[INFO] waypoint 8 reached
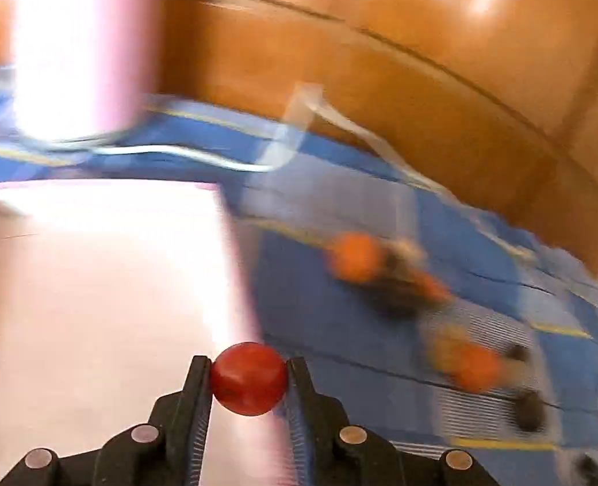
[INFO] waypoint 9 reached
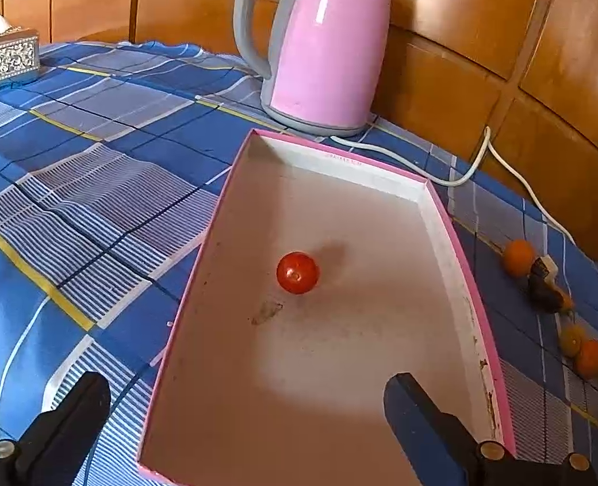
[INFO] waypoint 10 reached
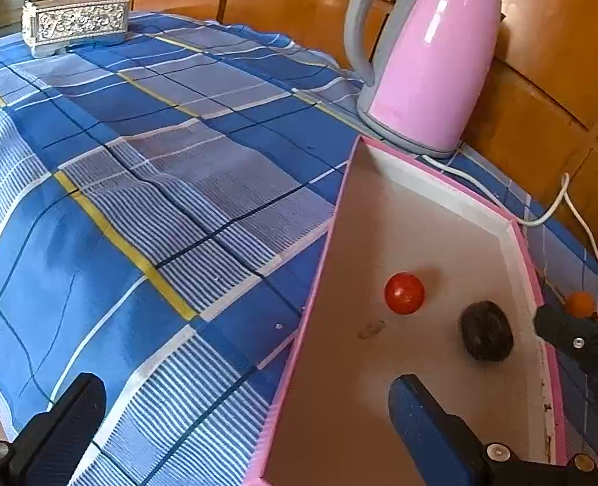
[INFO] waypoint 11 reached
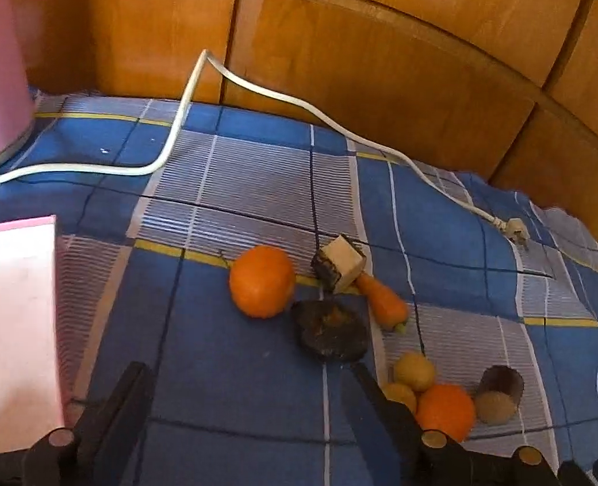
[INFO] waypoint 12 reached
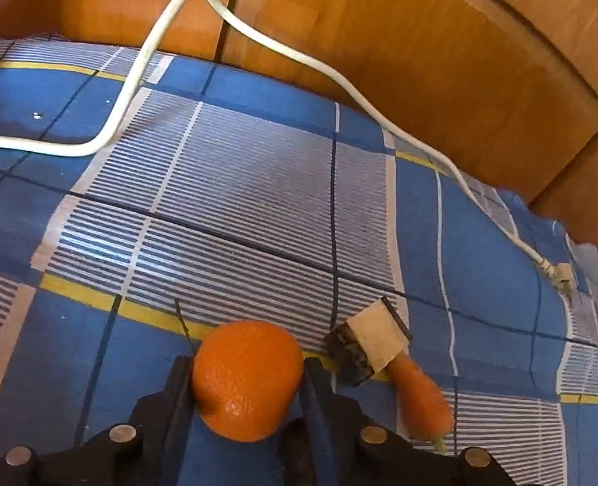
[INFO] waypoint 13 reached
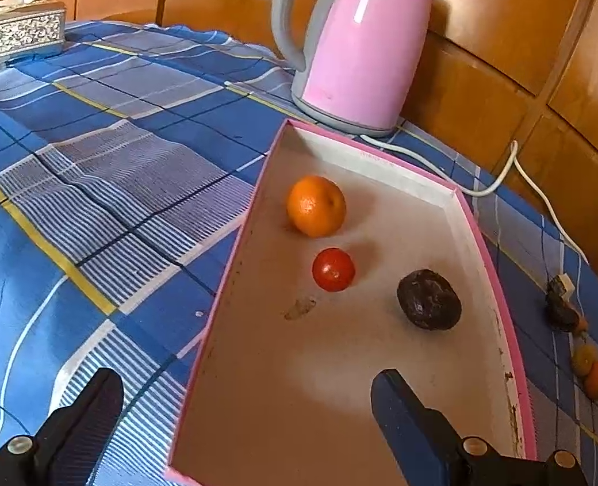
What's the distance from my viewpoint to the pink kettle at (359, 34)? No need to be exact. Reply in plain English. Maybe 34 centimeters.
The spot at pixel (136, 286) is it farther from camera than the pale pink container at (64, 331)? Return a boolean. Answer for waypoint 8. True
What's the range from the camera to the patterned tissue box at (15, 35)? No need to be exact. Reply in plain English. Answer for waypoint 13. The depth is 34 centimeters.
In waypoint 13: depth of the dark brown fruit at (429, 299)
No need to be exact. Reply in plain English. 20 centimeters from the camera.
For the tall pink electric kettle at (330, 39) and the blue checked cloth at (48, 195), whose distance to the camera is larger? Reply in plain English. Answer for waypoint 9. The tall pink electric kettle is further.
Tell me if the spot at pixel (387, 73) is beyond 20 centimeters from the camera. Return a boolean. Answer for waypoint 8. True
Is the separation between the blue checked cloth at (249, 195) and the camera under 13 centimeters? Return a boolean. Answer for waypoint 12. False
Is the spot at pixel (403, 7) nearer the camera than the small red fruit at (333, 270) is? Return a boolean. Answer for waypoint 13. False
